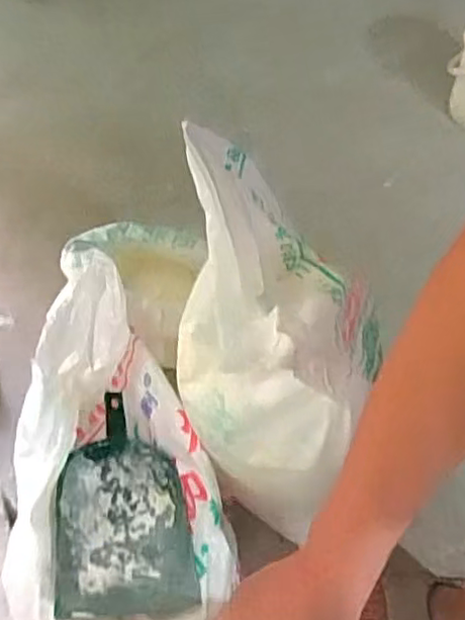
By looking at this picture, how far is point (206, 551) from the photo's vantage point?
89.9 cm

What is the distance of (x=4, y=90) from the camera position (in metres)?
1.900

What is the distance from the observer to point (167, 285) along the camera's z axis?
1.235 m

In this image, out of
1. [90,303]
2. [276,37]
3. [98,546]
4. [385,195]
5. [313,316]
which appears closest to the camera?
[313,316]

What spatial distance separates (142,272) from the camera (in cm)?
122.6

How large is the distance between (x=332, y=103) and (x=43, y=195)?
0.844 m

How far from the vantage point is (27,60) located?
1888 millimetres

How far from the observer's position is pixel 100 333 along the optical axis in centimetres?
105.9

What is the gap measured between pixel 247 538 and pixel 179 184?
33.76 inches

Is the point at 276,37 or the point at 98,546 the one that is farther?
the point at 276,37

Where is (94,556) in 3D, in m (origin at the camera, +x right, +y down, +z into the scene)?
(-0.190, 0.338, 0.904)

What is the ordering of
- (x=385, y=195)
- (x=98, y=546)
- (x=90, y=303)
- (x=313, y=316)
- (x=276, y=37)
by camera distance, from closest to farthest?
(x=313, y=316)
(x=98, y=546)
(x=90, y=303)
(x=385, y=195)
(x=276, y=37)

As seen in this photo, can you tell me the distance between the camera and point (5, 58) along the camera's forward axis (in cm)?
189.9

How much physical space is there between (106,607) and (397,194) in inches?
49.89

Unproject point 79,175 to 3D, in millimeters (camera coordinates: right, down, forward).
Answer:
(-379, -334, 1579)

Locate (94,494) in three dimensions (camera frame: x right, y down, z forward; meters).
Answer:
(-0.206, 0.274, 0.976)

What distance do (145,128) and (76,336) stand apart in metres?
1.197

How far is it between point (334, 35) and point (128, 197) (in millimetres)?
836

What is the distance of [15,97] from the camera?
191.4 cm

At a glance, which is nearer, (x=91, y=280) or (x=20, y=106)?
(x=91, y=280)

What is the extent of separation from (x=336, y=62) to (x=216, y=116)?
1.301ft

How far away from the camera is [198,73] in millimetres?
1922

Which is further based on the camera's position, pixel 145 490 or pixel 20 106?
pixel 20 106
